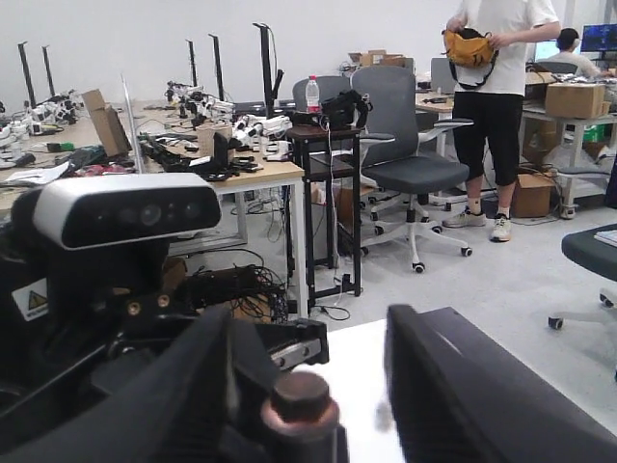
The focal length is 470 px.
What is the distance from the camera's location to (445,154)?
3.53 m

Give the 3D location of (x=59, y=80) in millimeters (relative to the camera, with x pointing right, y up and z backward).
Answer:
(-2024, 1050, -3883)

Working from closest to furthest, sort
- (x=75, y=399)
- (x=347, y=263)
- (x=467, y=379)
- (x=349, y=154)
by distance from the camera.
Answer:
1. (x=467, y=379)
2. (x=75, y=399)
3. (x=349, y=154)
4. (x=347, y=263)

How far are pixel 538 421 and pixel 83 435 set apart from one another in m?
0.07

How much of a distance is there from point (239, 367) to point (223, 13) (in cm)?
442.6

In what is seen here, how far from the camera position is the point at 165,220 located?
0.21 meters

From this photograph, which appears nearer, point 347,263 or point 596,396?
point 596,396

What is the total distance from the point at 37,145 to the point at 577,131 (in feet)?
10.58

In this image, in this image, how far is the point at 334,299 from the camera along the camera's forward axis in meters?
2.34

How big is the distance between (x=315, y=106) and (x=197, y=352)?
85.27 inches

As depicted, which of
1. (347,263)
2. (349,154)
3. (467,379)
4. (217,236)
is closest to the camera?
(467,379)

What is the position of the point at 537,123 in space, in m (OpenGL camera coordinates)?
(1.671, 0.628, -3.489)

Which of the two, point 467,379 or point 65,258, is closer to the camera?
point 467,379

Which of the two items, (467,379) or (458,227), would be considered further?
(458,227)

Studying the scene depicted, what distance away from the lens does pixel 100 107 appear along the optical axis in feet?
6.72

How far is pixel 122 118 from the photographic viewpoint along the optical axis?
7.449ft

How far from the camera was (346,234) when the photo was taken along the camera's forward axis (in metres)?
2.66

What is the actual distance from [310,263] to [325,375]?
156.3 cm

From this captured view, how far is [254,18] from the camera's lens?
427.9cm

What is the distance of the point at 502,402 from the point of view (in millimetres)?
76

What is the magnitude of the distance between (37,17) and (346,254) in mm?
3070

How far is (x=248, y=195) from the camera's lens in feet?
12.15

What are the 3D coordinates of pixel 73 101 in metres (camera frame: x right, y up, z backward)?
(-1.699, 0.782, -3.459)
